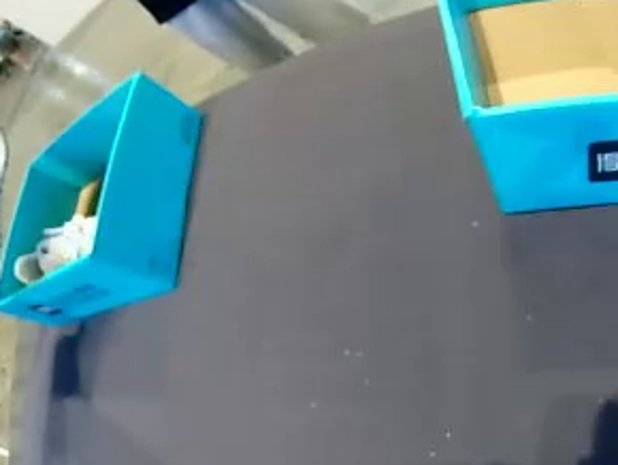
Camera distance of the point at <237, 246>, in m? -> around 0.54 metres
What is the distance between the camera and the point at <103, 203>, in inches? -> around 20 inches
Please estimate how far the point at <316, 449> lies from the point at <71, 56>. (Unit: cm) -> around 546 centimetres
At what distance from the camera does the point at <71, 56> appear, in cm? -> around 446 centimetres
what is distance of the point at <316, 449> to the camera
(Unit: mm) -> around 384 millimetres
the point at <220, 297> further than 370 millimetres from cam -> yes
